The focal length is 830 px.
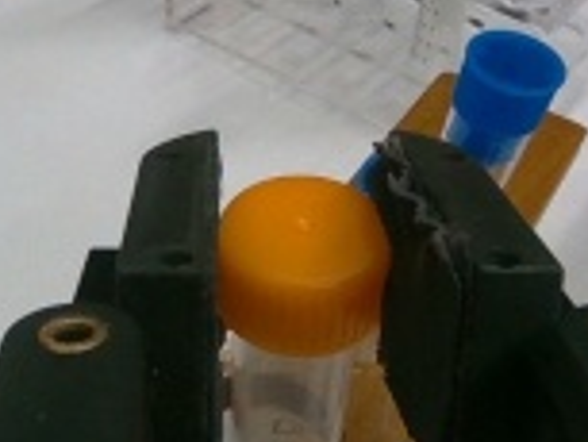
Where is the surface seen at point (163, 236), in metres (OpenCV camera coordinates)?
(-0.013, 0.001, 0.079)

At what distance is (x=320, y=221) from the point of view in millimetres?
88

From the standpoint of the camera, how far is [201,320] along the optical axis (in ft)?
0.248

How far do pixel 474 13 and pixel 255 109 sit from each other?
0.091 metres

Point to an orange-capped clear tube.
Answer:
(301, 255)

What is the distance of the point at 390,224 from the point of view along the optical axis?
0.090 m

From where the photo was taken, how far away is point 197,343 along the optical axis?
7.6 centimetres

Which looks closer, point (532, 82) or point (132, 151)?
point (532, 82)

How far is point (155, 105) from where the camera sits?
31.2 cm

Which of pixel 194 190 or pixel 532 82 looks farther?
pixel 532 82

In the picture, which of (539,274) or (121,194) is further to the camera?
(121,194)

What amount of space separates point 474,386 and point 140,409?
3.1 centimetres

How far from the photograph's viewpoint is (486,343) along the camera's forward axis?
7.5 centimetres

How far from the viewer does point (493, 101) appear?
136mm

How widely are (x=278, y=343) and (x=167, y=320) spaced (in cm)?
1.5

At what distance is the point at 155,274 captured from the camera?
7.3 cm

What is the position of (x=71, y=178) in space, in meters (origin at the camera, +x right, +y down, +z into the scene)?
(-0.077, -0.015, 0.281)
